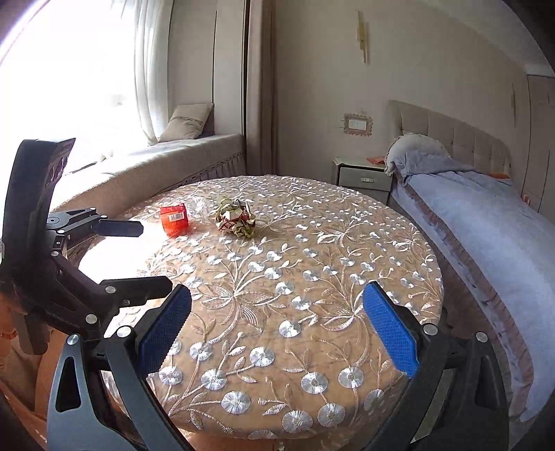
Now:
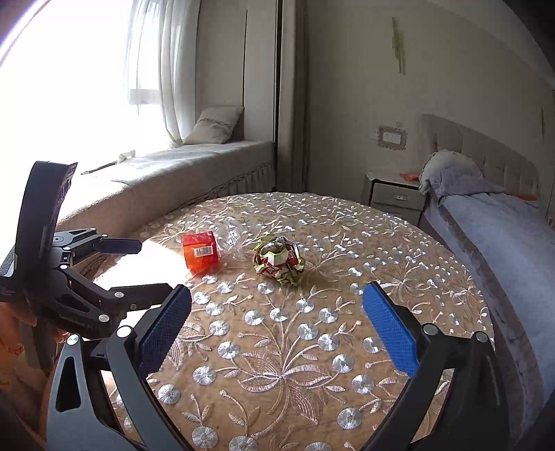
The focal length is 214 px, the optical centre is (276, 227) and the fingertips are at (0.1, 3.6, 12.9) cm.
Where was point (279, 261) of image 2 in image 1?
[233, 216]
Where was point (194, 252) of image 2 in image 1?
[169, 218]
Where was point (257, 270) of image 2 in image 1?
[218, 226]
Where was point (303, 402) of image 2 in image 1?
[250, 314]
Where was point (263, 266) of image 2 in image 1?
[222, 222]
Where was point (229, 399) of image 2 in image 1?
[192, 315]
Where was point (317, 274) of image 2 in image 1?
[268, 229]
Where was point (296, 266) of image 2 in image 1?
[248, 221]
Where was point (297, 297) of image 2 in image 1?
[250, 245]
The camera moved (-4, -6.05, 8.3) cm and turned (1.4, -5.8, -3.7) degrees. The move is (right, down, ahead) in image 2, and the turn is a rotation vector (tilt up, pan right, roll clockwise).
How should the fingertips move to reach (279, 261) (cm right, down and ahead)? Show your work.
Same point in image 1: (233, 216)
Lens distortion: small
Corrected for the turn = (233, 216) rotated by (-1.4, 5.8, 3.7) degrees = (256, 219)
Shift in y = 219 − 261 = -42 px
Pixels from centre = 219 − 227 = -8 px
Depth = (focal length × move down − pixels from centre × move ahead) ÷ shift = (214 × (-6.05) − (-8) × 8.3) ÷ (-42) = (-1294.7 − (-66.4)) ÷ (-42) = -1228.3 ÷ (-42) = 29.2 cm
Right of the camera = (x − centre x) × depth ÷ focal length = (279 − 276) × 29.2 ÷ 214 = 0.4 cm
Down from the camera = (y − centre y) × depth ÷ focal length = (261 − 227) × 29.2 ÷ 214 = 4.6 cm
Offset = (right, down, depth) − fingertips = (0.4, 4.6, 29.2) − (0.1, 3.6, 12.9) = (0.3, 1.0, 16.3) cm
Between the fingers? no
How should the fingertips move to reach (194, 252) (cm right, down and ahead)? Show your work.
Same point in image 1: (169, 218)
Lens distortion: too large to triangulate
Estimated depth ≈ 32.2 cm
Right of the camera ≈ -13.1 cm
Down from the camera ≈ 3.9 cm
Offset = (right, down, depth) − fingertips = (-13.1, 3.9, 32.2) − (0.1, 3.6, 12.9) = (-13.2, 0.3, 19.3) cm
Between the fingers? no
